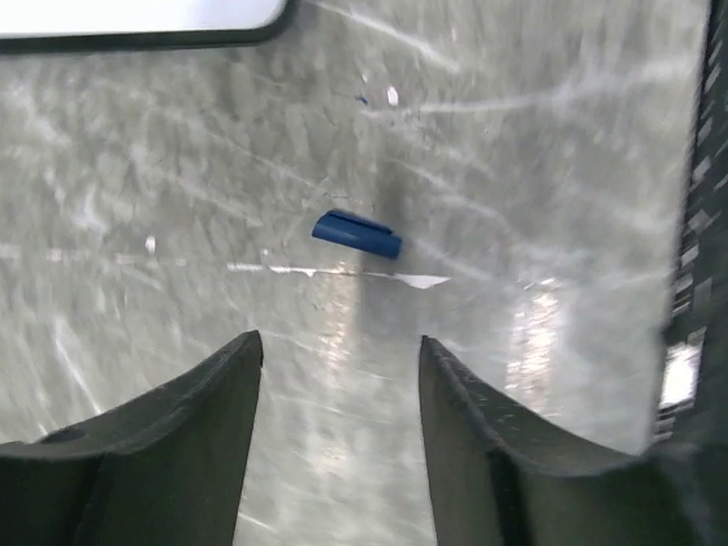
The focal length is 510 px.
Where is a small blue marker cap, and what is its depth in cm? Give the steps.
Location: (338, 226)
Opposite edges: (318, 221), (400, 244)
Span in the image = sqrt((400 - 318)^2 + (244 - 221)^2) = 85 px
True span ≈ 4.0 cm
Distance from the camera = focal length * true span / span in the image = 510 * 4.0 / 85 = 24.0 cm
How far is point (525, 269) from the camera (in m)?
0.24
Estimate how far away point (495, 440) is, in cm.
7.8
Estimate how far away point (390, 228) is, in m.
0.24
